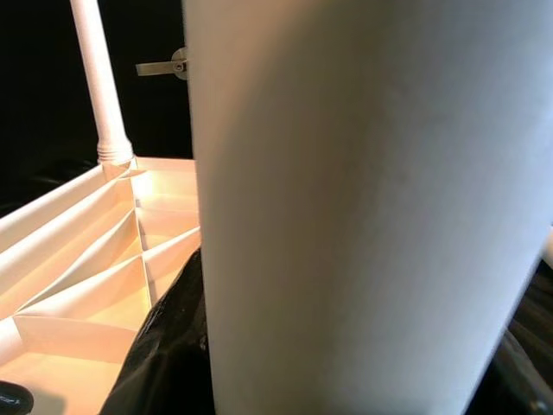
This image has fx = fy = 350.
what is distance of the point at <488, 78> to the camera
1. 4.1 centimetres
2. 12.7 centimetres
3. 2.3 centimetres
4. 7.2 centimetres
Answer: 1. 4.1 centimetres
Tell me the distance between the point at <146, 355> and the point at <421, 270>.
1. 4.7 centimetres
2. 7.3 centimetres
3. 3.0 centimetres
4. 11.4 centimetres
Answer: 1. 4.7 centimetres
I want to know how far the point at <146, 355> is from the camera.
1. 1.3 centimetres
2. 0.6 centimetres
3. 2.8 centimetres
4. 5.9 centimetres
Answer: 4. 5.9 centimetres
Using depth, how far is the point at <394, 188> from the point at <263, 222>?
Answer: 1.8 centimetres
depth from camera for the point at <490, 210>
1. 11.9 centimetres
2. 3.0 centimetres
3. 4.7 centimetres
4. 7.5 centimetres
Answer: 3. 4.7 centimetres
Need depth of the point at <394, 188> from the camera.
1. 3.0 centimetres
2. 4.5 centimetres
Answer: 2. 4.5 centimetres
